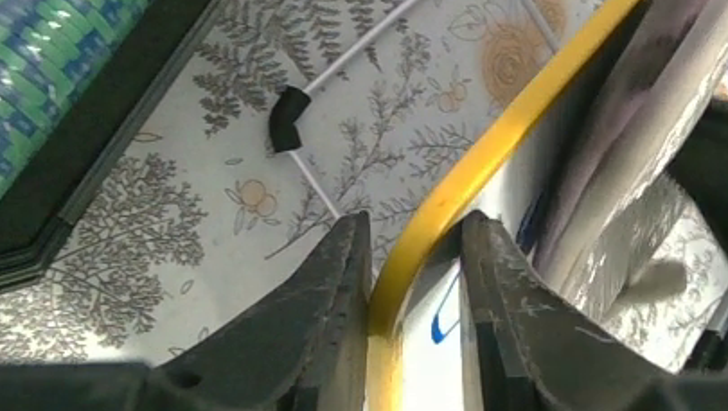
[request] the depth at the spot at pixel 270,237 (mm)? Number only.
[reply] 298
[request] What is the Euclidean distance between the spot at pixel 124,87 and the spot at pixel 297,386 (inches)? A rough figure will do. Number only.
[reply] 6
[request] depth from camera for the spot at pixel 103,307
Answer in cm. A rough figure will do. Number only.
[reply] 26
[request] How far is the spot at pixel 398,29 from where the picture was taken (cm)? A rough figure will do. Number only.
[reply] 33
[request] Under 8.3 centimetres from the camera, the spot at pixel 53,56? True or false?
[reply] false
